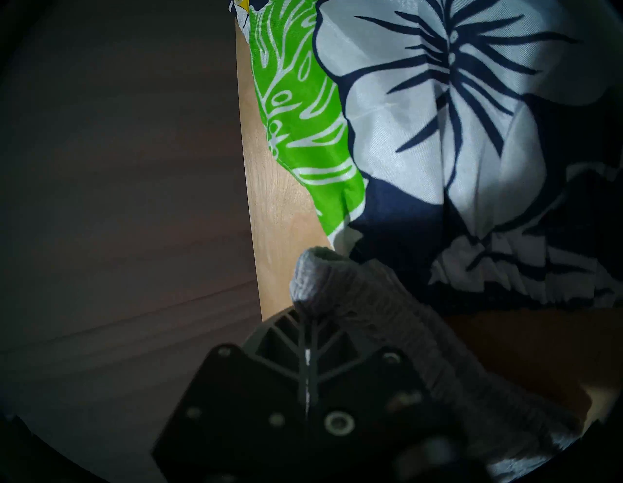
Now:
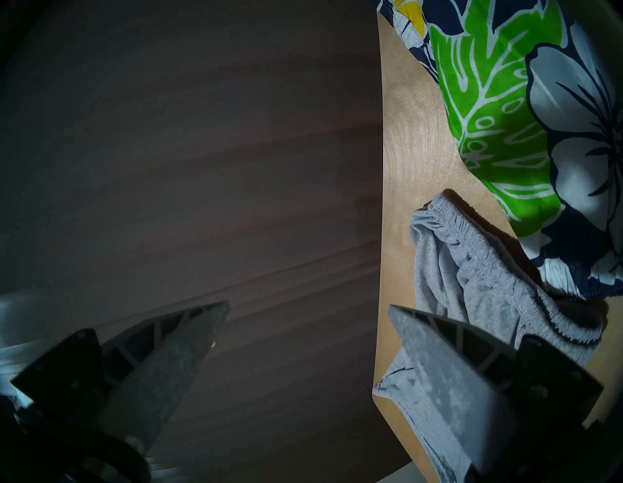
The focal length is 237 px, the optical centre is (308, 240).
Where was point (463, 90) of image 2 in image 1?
[265, 66]
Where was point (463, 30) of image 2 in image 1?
[268, 1]
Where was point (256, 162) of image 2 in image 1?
[160, 180]
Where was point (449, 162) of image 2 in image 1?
hidden
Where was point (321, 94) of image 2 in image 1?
[234, 116]
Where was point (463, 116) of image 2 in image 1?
[263, 95]
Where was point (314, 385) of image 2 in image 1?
hidden
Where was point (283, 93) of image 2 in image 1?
[193, 111]
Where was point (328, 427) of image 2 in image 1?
hidden
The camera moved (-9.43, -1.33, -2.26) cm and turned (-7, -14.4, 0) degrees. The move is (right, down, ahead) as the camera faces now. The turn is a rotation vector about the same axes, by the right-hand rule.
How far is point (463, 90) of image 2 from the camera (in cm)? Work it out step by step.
Match in image 1: (265, 66)
Lens distortion: too large to triangulate
Depth ≈ 13.2 cm
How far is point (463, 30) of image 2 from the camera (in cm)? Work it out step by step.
Match in image 1: (268, 1)
Lens distortion: too large to triangulate
Depth ≈ 11.5 cm
